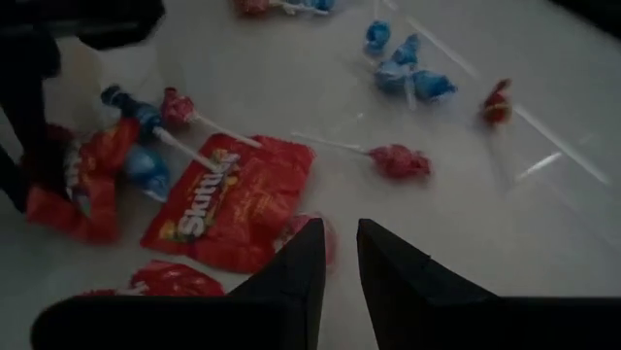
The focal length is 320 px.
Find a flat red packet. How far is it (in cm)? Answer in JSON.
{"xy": [232, 200], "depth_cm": 16.7}
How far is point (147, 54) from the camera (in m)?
0.25
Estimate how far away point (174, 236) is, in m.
0.16
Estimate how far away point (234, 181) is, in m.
0.17
